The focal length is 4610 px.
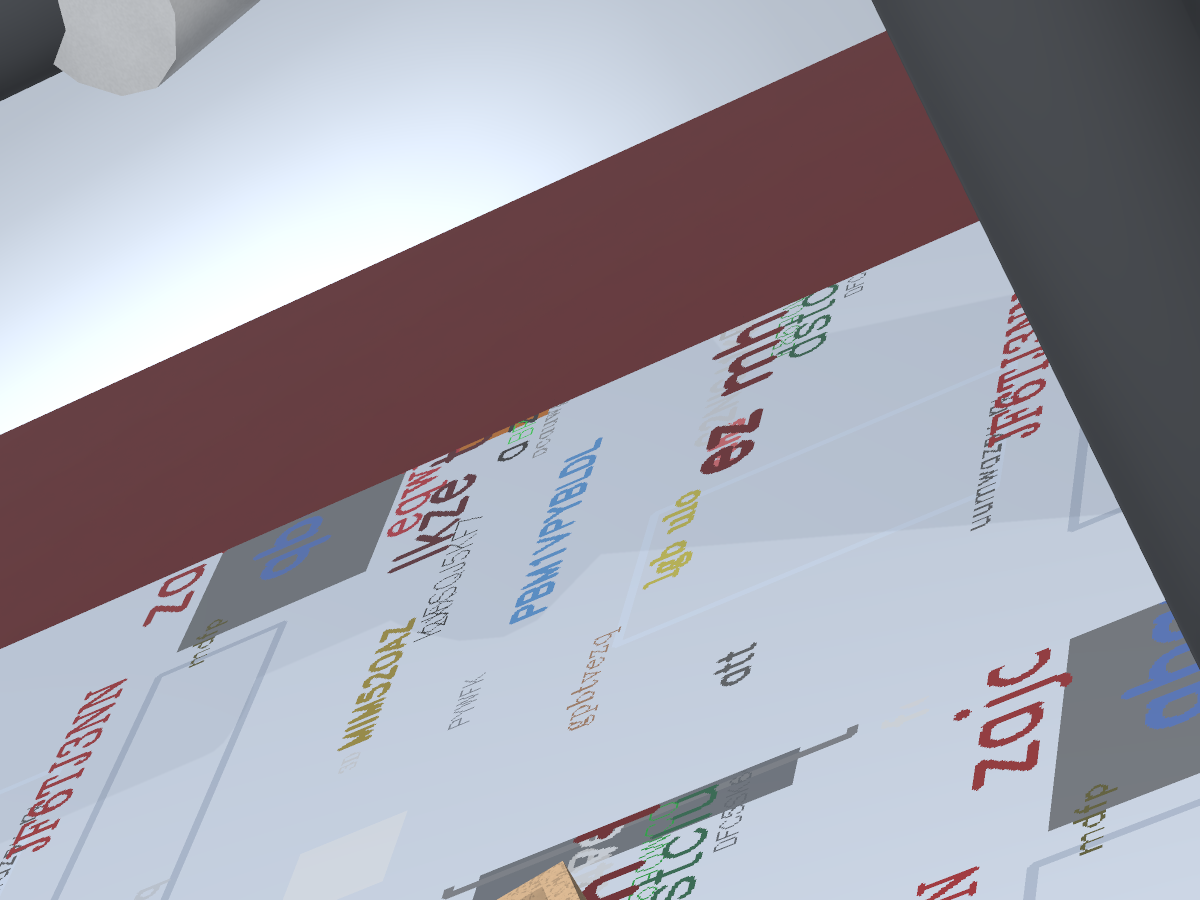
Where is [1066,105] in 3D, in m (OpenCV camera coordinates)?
(0.062, -0.046, 0.610)

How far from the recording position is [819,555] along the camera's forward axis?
136.4cm

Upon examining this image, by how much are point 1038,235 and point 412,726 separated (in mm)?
805

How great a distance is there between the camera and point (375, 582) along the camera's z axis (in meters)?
1.534

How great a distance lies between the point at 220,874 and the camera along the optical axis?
1.386 meters

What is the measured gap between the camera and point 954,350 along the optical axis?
1.450m

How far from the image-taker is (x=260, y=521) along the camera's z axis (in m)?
4.706

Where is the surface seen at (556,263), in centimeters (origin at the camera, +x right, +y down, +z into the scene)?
(-4.7, -20.0, 494.2)

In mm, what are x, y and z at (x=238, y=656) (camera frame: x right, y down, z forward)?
(-121, 69, 1539)

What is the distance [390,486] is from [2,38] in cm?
68.4

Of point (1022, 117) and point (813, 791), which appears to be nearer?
point (1022, 117)

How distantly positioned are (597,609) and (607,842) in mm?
160

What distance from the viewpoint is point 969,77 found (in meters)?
0.612

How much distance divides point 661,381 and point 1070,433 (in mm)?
244

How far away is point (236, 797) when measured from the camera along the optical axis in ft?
4.700

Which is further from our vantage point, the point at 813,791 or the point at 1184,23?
the point at 813,791

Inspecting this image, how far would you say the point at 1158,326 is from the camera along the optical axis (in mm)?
623

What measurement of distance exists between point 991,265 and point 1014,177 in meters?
0.883

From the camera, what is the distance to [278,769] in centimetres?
143.5

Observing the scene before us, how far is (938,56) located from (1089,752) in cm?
57.5
